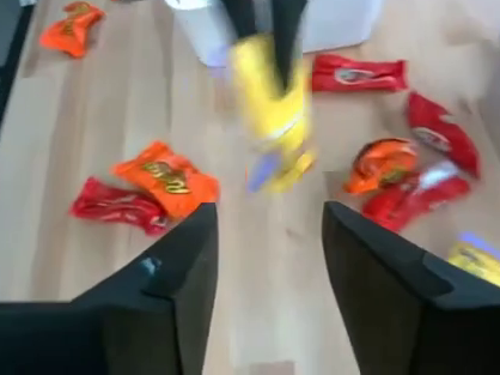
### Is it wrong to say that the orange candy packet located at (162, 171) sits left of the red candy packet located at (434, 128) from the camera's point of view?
No.

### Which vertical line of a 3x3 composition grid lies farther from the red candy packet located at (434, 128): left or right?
Left.

